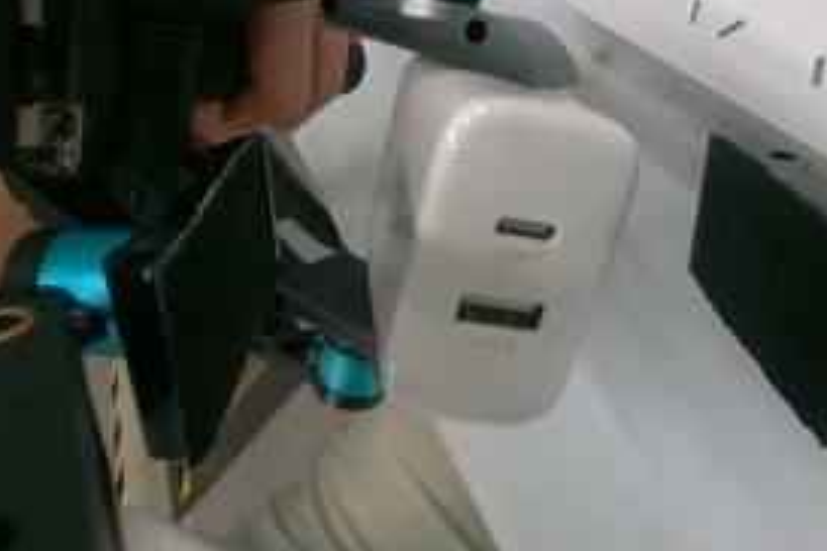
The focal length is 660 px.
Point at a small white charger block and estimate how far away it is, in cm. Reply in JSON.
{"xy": [510, 164], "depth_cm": 8.5}
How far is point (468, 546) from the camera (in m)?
0.383
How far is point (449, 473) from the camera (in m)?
0.390
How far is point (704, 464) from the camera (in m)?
0.177
